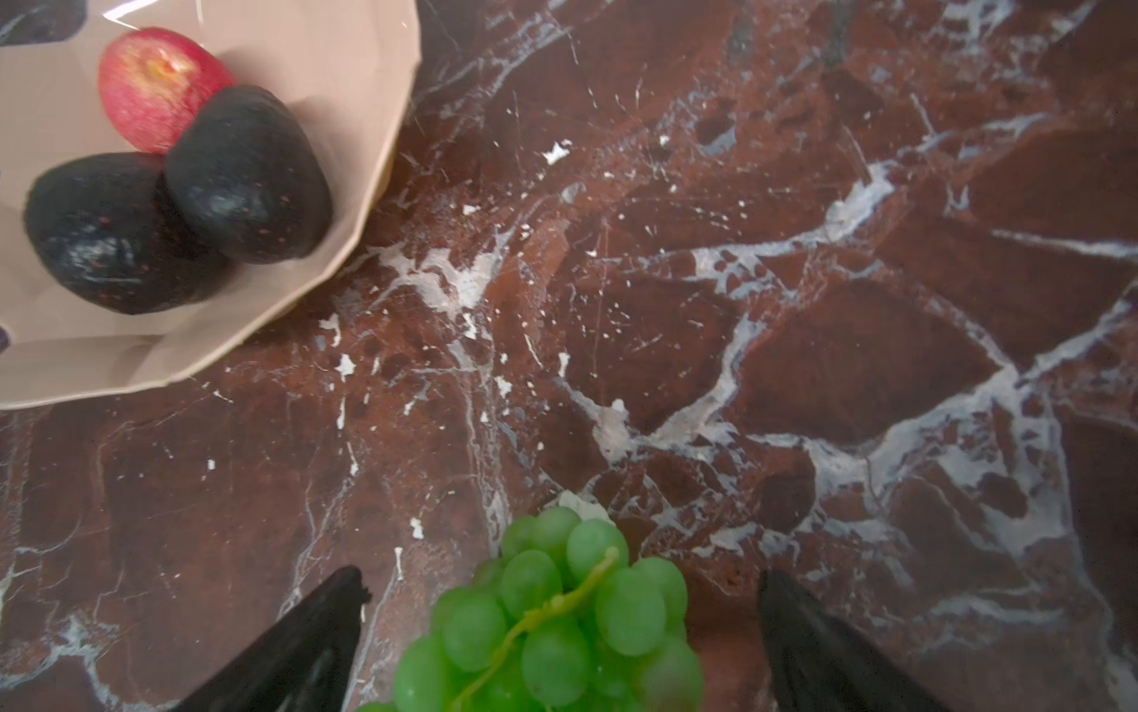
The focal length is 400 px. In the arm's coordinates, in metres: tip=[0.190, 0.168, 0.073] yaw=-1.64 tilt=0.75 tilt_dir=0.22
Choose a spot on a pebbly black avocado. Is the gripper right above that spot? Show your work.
Pebbly black avocado: at (251, 194)
Where the gripper would land: (571, 564)
Gap right in the picture ≈ -0.128 m
Gap up in the picture ≈ 0.126 m
Picture right, in the arm's axes = (cos(yaw), sin(yaw)) = (cos(-1.64), sin(-1.64)) = (-0.069, -0.998)
Picture up, in the arm's axes = (-sin(yaw), cos(yaw)) = (0.998, -0.069)
Move = gap right × picture right + gap up × picture up = -0.128 × (-0.069, -0.998) + 0.126 × (0.998, -0.069) = (0.135, 0.119) m
New position = tip + move = (0.190, 0.168) + (0.135, 0.119) = (0.325, 0.287) m
Length of the move = √(0.135² + 0.119²) = 0.180 m
Lined up (within 0.02 m)? 0.180 ≥ 0.02, so no
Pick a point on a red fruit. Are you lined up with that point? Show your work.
Red fruit: at (160, 75)
Where the gripper would land: (571, 564)
Gap right in the picture ≈ -0.193 m
Gap up in the picture ≈ 0.195 m
Picture right, in the arm's axes = (cos(yaw), sin(yaw)) = (cos(-1.64), sin(-1.64)) = (-0.069, -0.998)
Picture up, in the arm's axes = (-sin(yaw), cos(yaw)) = (0.998, -0.069)
Move = gap right × picture right + gap up × picture up = -0.193 × (-0.069, -0.998) + 0.195 × (0.998, -0.069) = (0.208, 0.179) m
New position = tip + move = (0.190, 0.168) + (0.208, 0.179) = (0.398, 0.347) m
Length of the move = √(0.208² + 0.179²) = 0.274 m
Lined up (within 0.02 m)? 0.274 ≥ 0.02, so no
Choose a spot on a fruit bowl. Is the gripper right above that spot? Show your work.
Fruit bowl: at (333, 55)
Where the gripper would land: (571, 564)
Gap right in the picture ≈ -0.132 m
Gap up in the picture ≈ 0.228 m
Picture right, in the arm's axes = (cos(yaw), sin(yaw)) = (cos(-1.64), sin(-1.64)) = (-0.069, -0.998)
Picture up, in the arm's axes = (-sin(yaw), cos(yaw)) = (0.998, -0.069)
Move = gap right × picture right + gap up × picture up = -0.132 × (-0.069, -0.998) + 0.228 × (0.998, -0.069) = (0.237, 0.116) m
New position = tip + move = (0.190, 0.168) + (0.237, 0.116) = (0.427, 0.284) m
Length of the move = √(0.237² + 0.116²) = 0.264 m
Lined up (within 0.02 m)? 0.264 ≥ 0.02, so no
